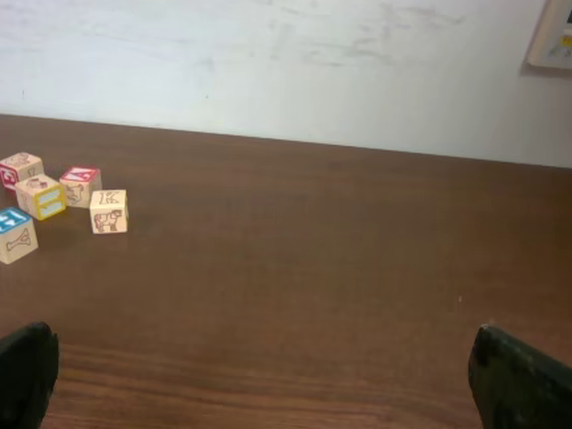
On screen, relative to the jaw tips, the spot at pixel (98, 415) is lower.
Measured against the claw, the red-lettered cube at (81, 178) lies left.
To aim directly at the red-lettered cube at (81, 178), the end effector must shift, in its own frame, down.
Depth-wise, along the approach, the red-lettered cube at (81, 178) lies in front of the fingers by 321 millimeters.
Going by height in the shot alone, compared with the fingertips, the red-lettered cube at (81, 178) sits higher.
